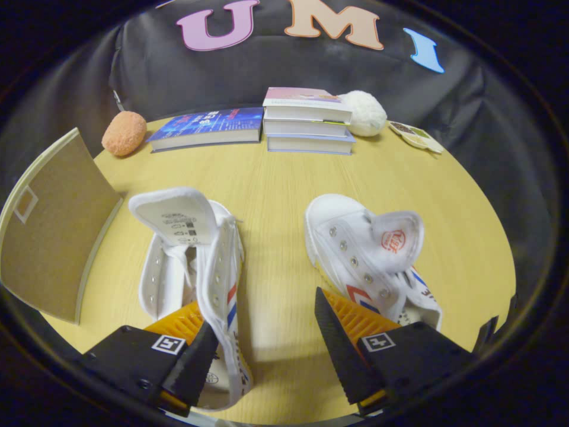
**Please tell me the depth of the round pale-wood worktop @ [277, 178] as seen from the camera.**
It's roughly 29.9 centimetres from the lens.

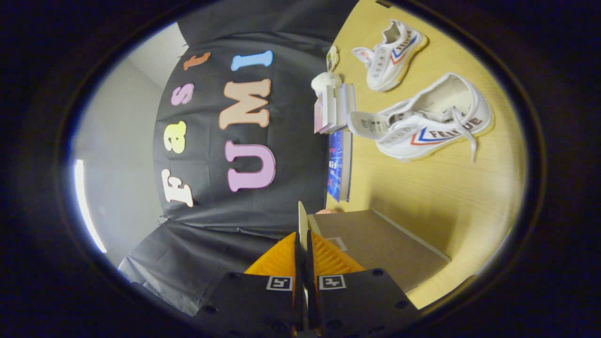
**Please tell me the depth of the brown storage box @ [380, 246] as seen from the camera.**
It's roughly 17.6 centimetres from the lens.

